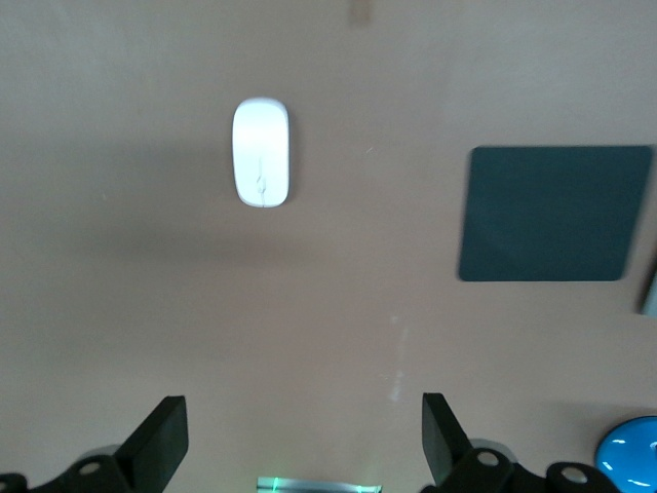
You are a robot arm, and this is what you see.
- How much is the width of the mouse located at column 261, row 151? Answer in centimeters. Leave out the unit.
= 6.1
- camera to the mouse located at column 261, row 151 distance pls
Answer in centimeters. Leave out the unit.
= 42.7
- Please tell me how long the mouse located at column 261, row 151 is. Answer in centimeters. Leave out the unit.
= 11.6
